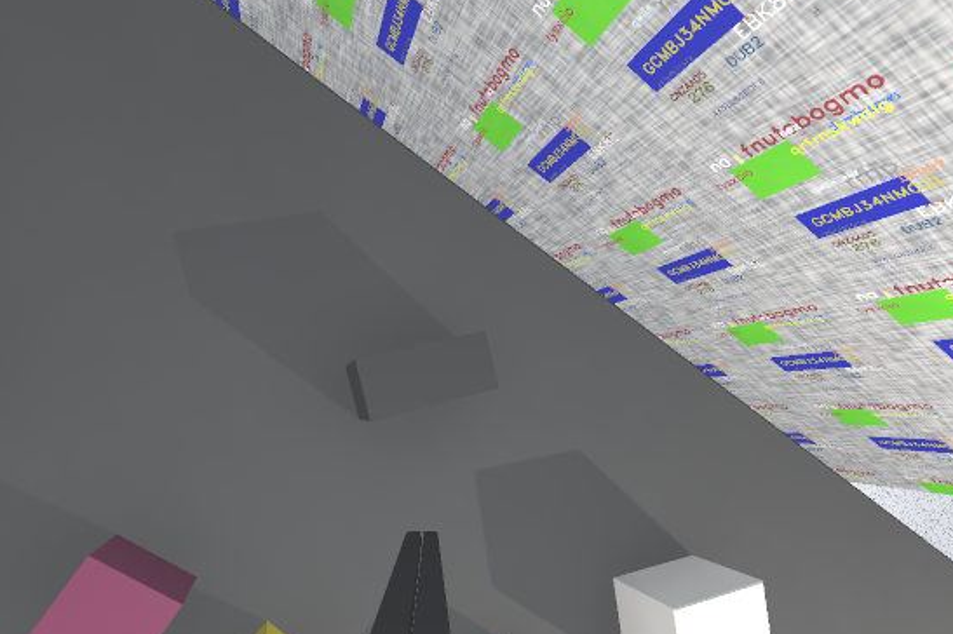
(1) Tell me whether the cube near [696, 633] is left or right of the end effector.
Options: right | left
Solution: right
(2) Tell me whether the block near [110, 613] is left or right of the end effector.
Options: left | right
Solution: left
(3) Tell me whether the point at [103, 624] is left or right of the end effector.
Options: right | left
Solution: left
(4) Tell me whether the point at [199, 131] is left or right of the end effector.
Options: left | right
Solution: left
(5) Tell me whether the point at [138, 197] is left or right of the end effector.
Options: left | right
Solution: left
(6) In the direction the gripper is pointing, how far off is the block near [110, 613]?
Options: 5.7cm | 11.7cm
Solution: 5.7cm
